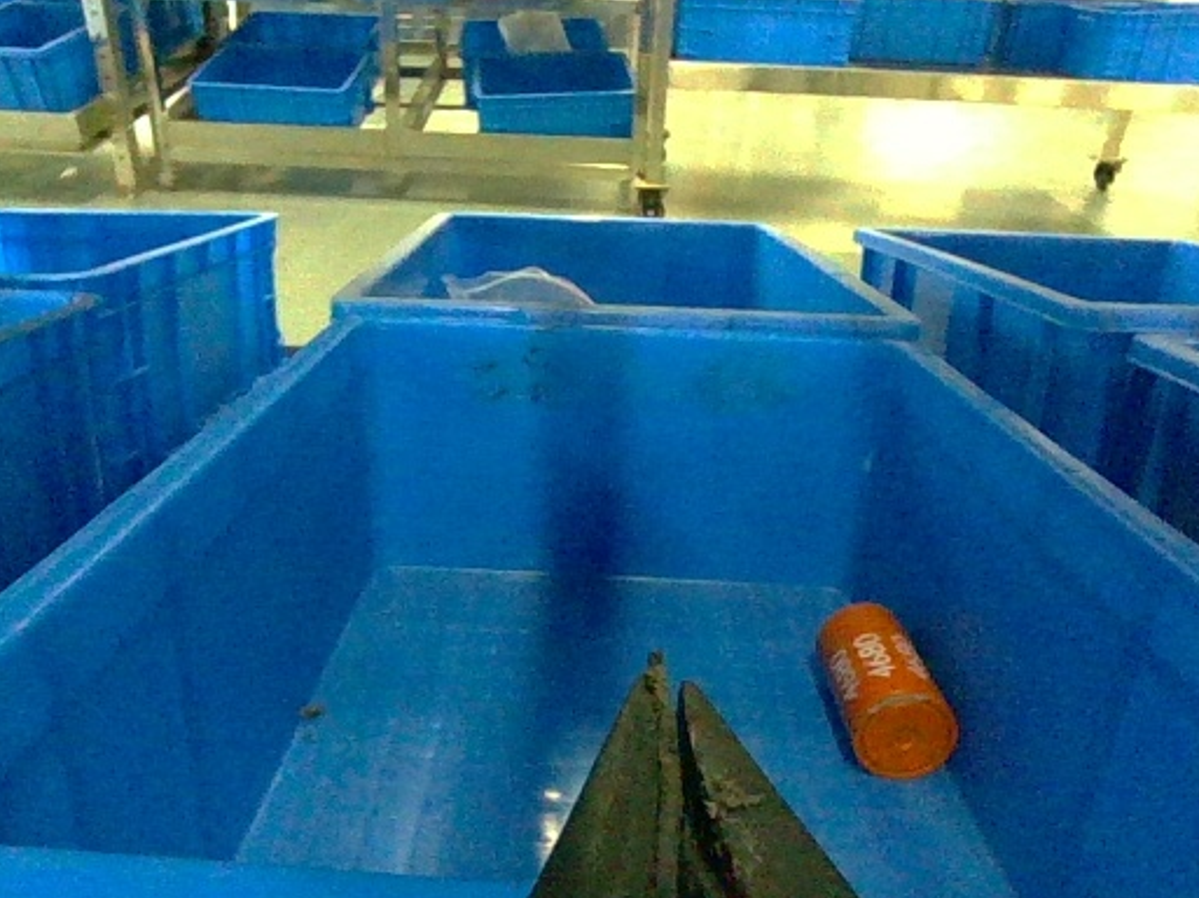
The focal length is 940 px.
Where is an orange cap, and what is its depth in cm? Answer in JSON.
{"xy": [884, 693], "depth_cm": 40.4}
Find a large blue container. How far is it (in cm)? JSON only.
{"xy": [141, 894], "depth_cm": 14.7}
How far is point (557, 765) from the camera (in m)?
0.426
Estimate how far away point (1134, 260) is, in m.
0.958
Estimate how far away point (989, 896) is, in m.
0.356
